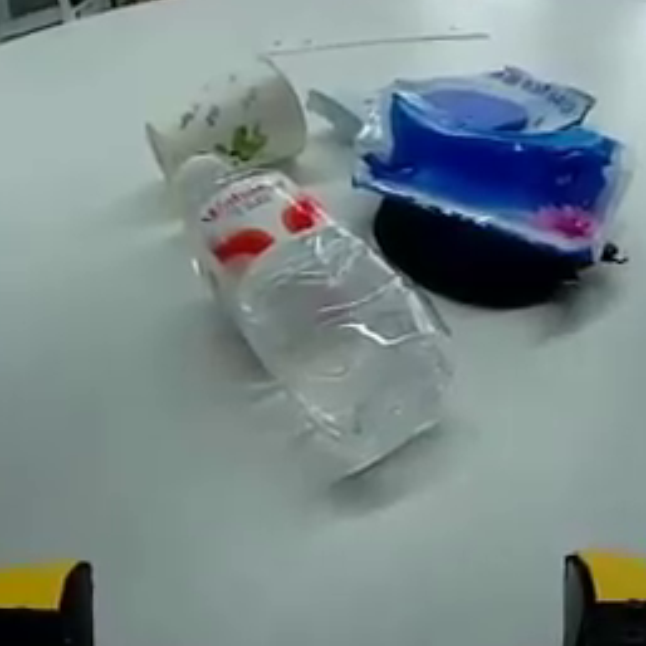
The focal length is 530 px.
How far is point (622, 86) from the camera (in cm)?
46.9
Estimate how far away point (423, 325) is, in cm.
18.0
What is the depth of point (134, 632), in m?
0.141
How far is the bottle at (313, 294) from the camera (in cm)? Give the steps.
Actual size ≈ 5.6 cm
Edge pixels: (247, 342), (374, 252)
Size in pixels = √((374 - 247)² + (342 - 252)²) = 156 px
Distance = focal length · actual size / size in pixels = 530 · 5.6 / 156 = 19.0 cm
